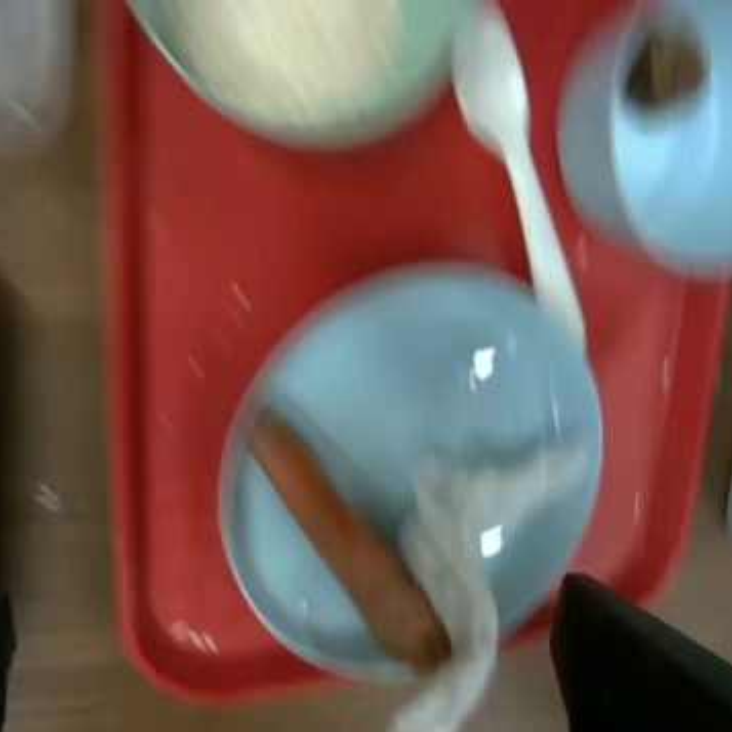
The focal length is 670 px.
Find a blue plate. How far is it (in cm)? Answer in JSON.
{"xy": [411, 472], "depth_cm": 30.9}
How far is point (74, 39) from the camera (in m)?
0.234
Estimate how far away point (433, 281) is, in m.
0.295
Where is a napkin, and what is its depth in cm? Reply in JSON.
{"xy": [462, 597], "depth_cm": 28.3}
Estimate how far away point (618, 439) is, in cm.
34.7
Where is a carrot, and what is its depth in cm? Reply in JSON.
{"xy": [339, 538], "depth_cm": 28.0}
